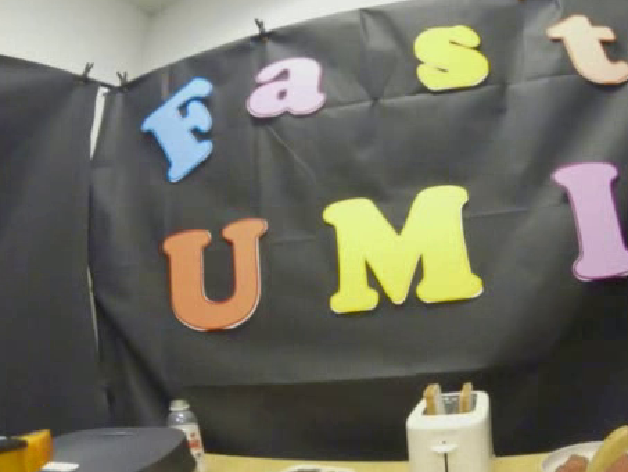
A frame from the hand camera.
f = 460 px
Can you estimate how far the spot at (557, 193) is from the spot at (386, 117) in m? Answer in a sentence. -> From the spot at (386, 117) to the spot at (557, 193) it is 0.494 m.
From the camera's viewpoint, is the spot at (557, 193) closer in than the spot at (386, 117)? (yes/no) -> Yes
Give me the difference in range between the spot at (401, 50) and the spot at (473, 303), the first being farther. (in m) Answer in a sentence. -> The spot at (401, 50) sits deeper in the scene than the spot at (473, 303), by 0.231 m.
Is the spot at (625, 456) in excess of 0.9 m from the lens? (yes/no) -> No
Find the distance between the spot at (4, 267) and the spot at (473, 303). (in m) Answer in a sentence. -> The segment joining the spot at (4, 267) and the spot at (473, 303) has a length of 1.250 m.
Is the spot at (49, 79) more than 3 m from where the picture was taken? (yes/no) -> No
Does the spot at (4, 267) fall at a range of less than 0.8 m from the camera? (yes/no) -> No
Based on this photo, what's the distance between the spot at (401, 50) and the spot at (49, 79) in m? Answer in a sentence. -> Taking depth into account, the spot at (401, 50) and the spot at (49, 79) are 1.158 m apart.
